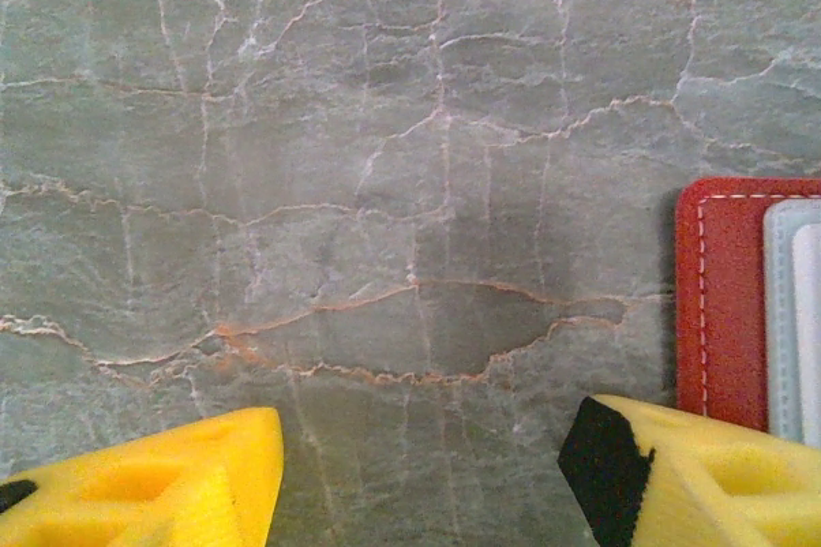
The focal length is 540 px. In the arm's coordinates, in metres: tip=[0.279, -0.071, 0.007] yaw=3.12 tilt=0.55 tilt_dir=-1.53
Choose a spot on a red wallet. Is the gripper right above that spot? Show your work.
Red wallet: pixel (719, 213)
Where the gripper would land: (436, 419)
Error right in the picture: about 0.047 m
Error up in the picture: about 0.034 m
Picture right, in the arm's axes = (cos(yaw), sin(yaw)) = (cos(3.12), sin(3.12)) = (-1.000, 0.022)
Picture up, in the arm's axes = (-sin(yaw), cos(yaw)) = (-0.022, -1.000)
Move = error right * picture right + error up * picture up = 0.047 * (-1.000, 0.022) + 0.034 * (-0.022, -1.000) = (-0.048, -0.033) m
Target = tip + move = (0.279, -0.071) + (-0.048, -0.033) = (0.231, -0.104) m
Distance to move = sqrt((-0.048)^2 + (-0.033)^2) = 0.058 m
Lined up (within 0.02 m)? 0.058 >= 0.02, so no
